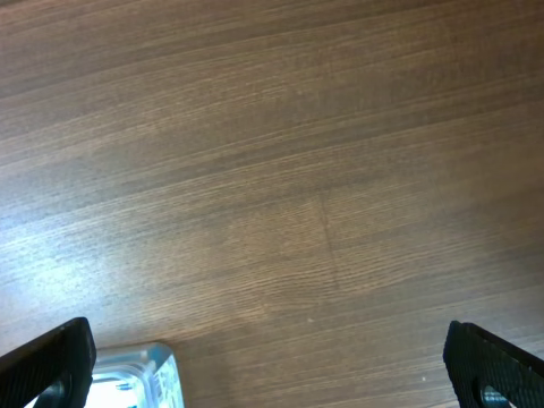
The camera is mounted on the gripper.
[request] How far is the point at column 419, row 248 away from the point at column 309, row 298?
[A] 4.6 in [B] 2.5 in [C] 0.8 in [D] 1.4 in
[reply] A
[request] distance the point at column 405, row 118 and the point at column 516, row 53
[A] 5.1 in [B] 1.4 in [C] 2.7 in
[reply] A
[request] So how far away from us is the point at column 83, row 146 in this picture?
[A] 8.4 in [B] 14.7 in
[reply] B
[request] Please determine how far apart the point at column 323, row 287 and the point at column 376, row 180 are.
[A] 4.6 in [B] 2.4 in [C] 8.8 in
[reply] A
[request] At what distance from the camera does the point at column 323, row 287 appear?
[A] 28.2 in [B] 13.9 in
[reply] B
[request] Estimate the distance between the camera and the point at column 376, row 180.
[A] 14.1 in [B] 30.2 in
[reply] A
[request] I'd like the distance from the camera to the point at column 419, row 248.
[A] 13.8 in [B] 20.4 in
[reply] A
